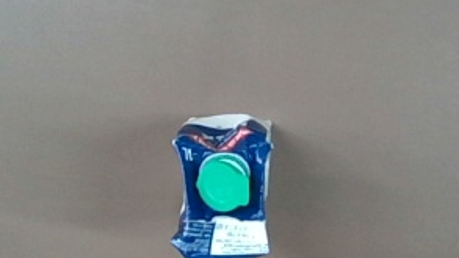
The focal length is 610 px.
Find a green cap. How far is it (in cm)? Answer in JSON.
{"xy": [223, 179], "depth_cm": 35.5}
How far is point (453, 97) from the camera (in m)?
0.535
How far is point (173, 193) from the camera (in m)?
0.558
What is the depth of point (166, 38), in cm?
53.4
